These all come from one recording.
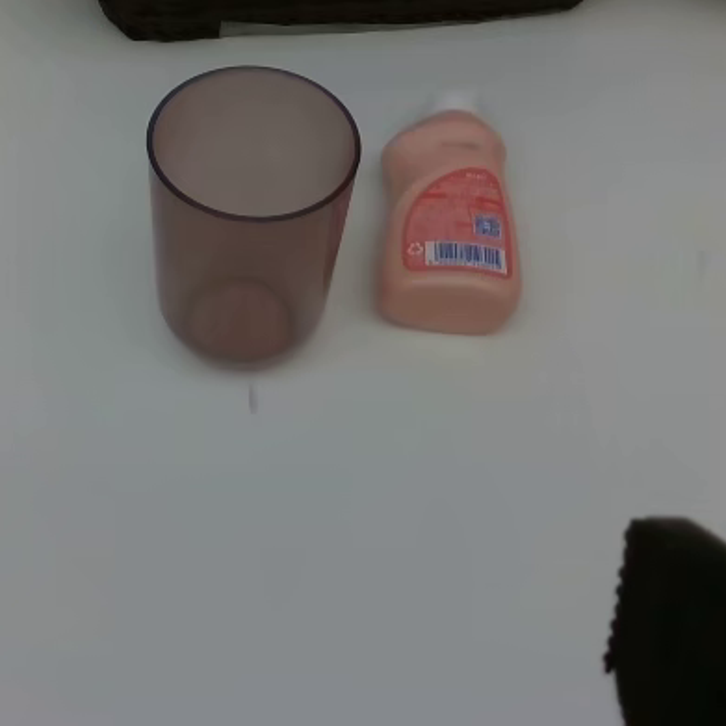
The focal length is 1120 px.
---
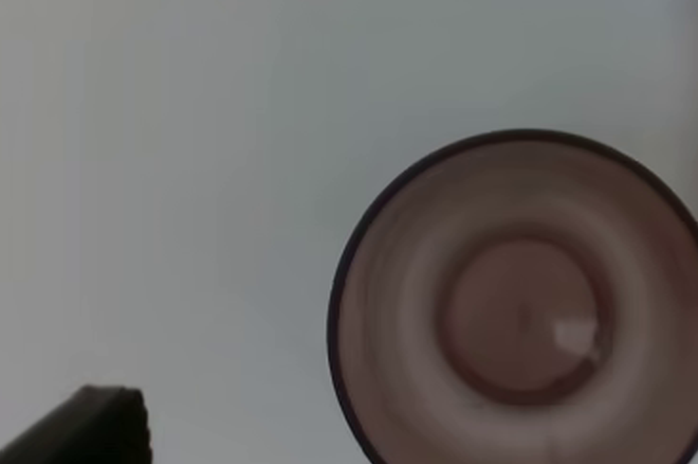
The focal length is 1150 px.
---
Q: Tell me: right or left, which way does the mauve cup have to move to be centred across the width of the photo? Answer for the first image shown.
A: right
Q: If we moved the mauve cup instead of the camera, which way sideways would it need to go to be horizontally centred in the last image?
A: left
